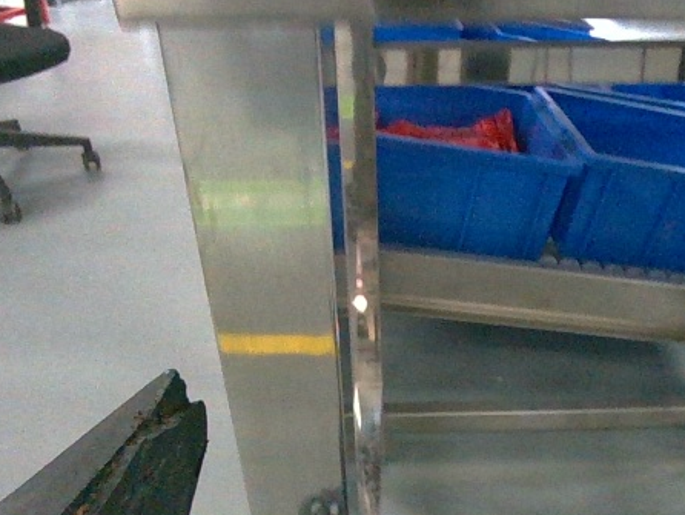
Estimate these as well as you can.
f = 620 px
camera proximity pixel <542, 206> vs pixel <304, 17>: Pixel <304, 17>
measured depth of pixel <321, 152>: 6.1 inches
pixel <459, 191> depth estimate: 34.1 inches
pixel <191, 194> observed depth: 6.9 inches
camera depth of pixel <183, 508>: 3.9 inches
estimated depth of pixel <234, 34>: 5.6 inches
